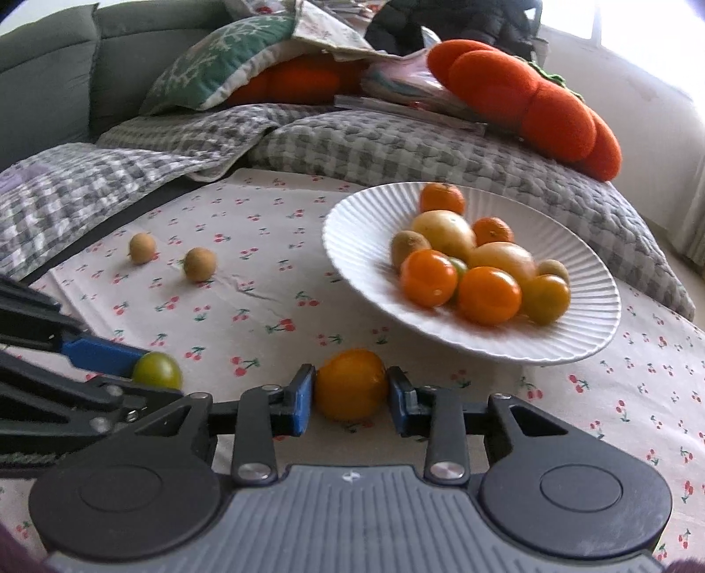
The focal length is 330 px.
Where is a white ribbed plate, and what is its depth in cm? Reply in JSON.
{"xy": [361, 225], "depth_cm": 23.3}
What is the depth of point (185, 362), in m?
0.169
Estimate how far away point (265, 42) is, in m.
0.420
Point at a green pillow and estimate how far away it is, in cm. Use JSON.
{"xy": [236, 52], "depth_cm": 40.2}
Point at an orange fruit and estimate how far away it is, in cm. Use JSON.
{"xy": [351, 382], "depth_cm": 12.5}
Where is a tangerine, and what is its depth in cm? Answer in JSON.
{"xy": [436, 195], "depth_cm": 24.5}
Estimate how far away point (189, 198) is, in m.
0.338
